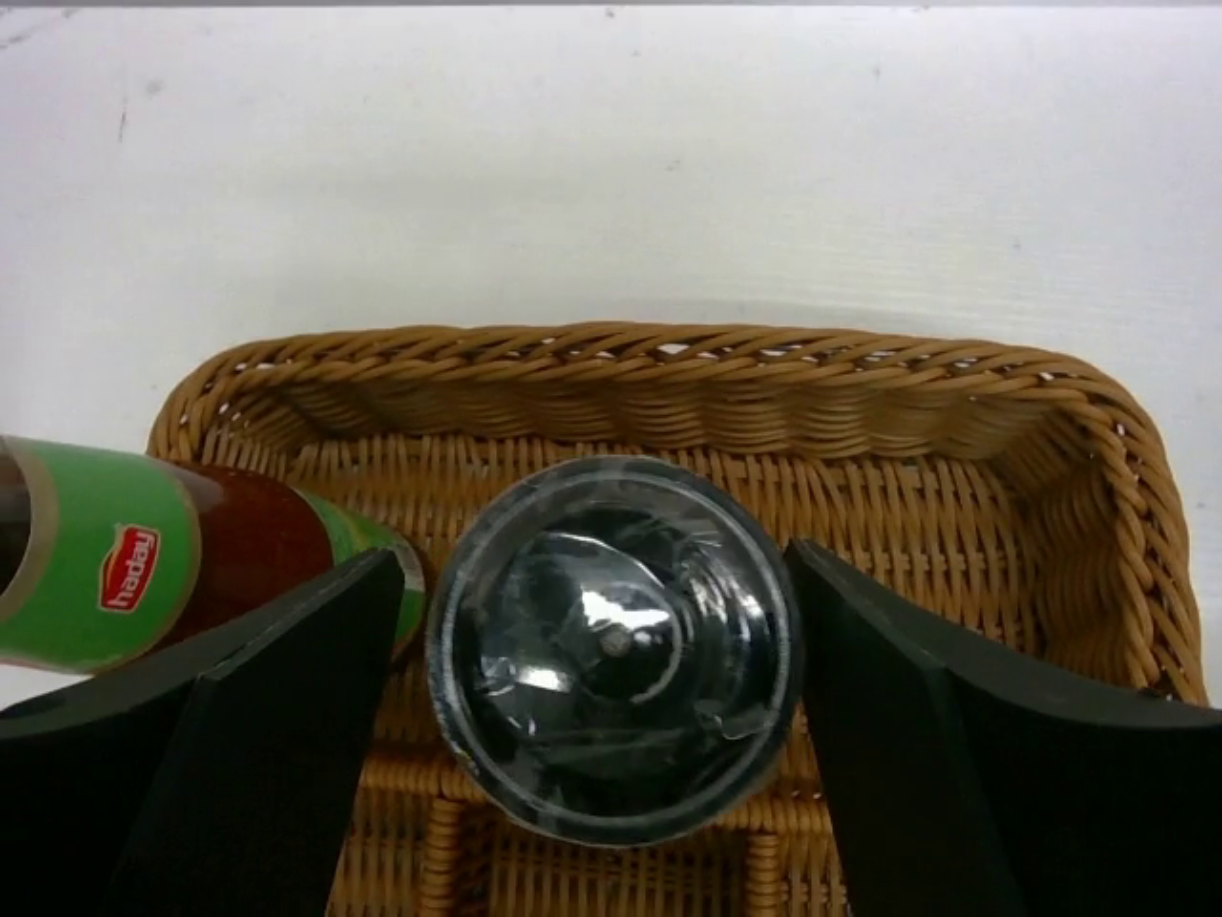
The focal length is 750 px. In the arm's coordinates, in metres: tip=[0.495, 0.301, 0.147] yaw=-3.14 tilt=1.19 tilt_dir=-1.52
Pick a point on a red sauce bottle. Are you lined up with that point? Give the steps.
Red sauce bottle: at (155, 566)
Spot straight below the gripper: (589, 562)
Gap right in the picture ~ -0.072 m
Gap up in the picture ~ -0.004 m
Picture right, in the arm's axes = (cos(yaw), sin(yaw)) = (cos(-3.14), sin(-3.14)) = (-1.000, -0.002)
Picture up, in the arm's axes = (-sin(yaw), cos(yaw)) = (0.002, -1.000)
Move = gap right * picture right + gap up * picture up = -0.072 * (-1.000, -0.002) + (-0.004) * (0.002, -1.000) = (0.072, 0.004) m
New position = tip + move = (0.495, 0.301) + (0.072, 0.004) = (0.567, 0.305) m
Distance to move = sqrt(0.072**2 + 0.004**2) = 0.072 m
Lined up (within 0.02 m)? 0.072 >= 0.02, so no
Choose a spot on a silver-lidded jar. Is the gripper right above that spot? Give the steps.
Silver-lidded jar: at (611, 652)
Spot straight below the gripper: (589, 562)
Gap right in the picture ~ 0.008 m
Gap up in the picture ~ -0.019 m
Picture right, in the arm's axes = (cos(yaw), sin(yaw)) = (cos(-3.14), sin(-3.14)) = (-1.000, -0.002)
Picture up, in the arm's axes = (-sin(yaw), cos(yaw)) = (0.002, -1.000)
Move = gap right * picture right + gap up * picture up = 0.008 * (-1.000, -0.002) + (-0.019) * (0.002, -1.000) = (-0.008, 0.019) m
New position = tip + move = (0.495, 0.301) + (-0.008, 0.019) = (0.487, 0.320) m
Distance to move = sqrt((-0.008)**2 + 0.019**2) = 0.021 m
Lined up (within 0.02 m)? 0.021 >= 0.02, so no
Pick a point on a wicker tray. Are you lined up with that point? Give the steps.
Wicker tray: at (632, 373)
Spot straight below the gripper: (589, 562)
Gap right in the picture ~ 0.005 m
Gap up in the picture ~ 0.066 m
Picture right, in the arm's axes = (cos(yaw), sin(yaw)) = (cos(-3.14), sin(-3.14)) = (-1.000, -0.002)
Picture up, in the arm's axes = (-sin(yaw), cos(yaw)) = (0.002, -1.000)
Move = gap right * picture right + gap up * picture up = 0.005 * (-1.000, -0.002) + 0.066 * (0.002, -1.000) = (-0.005, -0.066) m
New position = tip + move = (0.495, 0.301) + (-0.005, -0.066) = (0.490, 0.235) m
Distance to move = sqrt((-0.005)**2 + (-0.066)**2) = 0.066 m
Lined up (within 0.02 m)? 0.066 >= 0.02, so no
